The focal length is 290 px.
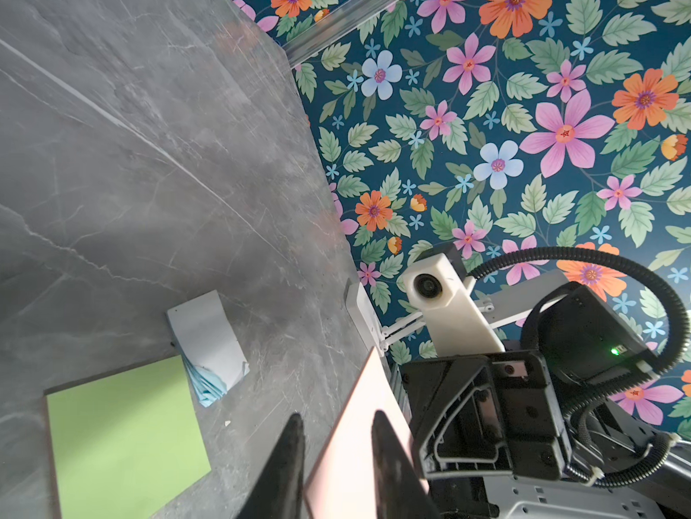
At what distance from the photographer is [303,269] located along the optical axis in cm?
42.4

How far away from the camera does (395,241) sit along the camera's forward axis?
2.280 feet

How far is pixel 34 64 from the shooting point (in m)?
0.18

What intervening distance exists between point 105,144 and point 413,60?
23.08 inches

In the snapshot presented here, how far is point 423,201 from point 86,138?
581 mm

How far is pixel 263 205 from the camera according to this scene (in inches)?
14.70

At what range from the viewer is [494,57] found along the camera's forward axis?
21.86 inches

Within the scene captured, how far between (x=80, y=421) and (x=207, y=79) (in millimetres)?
337

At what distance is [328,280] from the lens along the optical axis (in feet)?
1.62

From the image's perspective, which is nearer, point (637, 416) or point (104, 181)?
point (104, 181)

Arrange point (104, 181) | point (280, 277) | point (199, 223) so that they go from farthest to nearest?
point (280, 277) → point (199, 223) → point (104, 181)

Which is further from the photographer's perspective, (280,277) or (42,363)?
(280,277)

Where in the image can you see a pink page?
(359, 449)

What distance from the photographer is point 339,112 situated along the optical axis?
2.175 ft

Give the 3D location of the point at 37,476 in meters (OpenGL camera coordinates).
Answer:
(-0.142, -0.094, -0.131)

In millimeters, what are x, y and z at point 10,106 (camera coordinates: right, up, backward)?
(-187, 80, -160)

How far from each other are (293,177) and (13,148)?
34.4 centimetres

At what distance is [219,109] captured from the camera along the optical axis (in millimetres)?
343
